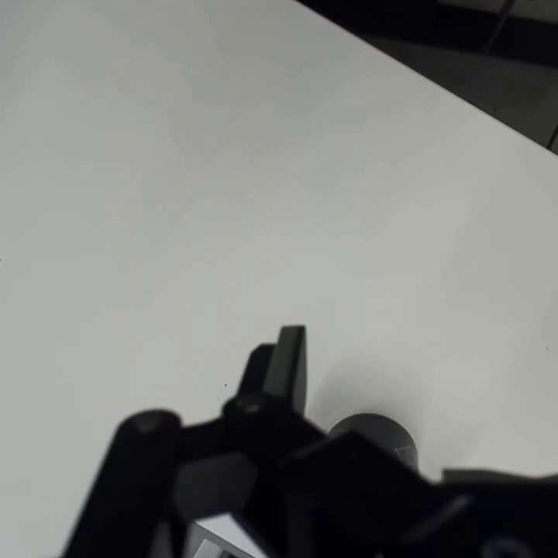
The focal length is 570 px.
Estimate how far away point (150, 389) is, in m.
0.487
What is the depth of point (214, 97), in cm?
43.7
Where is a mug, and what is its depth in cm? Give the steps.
Position in the image: (387, 432)
Opposite edges: (341, 419), (416, 449)
Size in the image = √((416 − 341)² + (449 − 419)²) = 81 px
Physical size ≈ 6.5 cm
Depth = focal length × physical size ÷ size in the image = 570 × 6.5 ÷ 81 = 45.7 cm
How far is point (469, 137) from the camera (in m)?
0.424
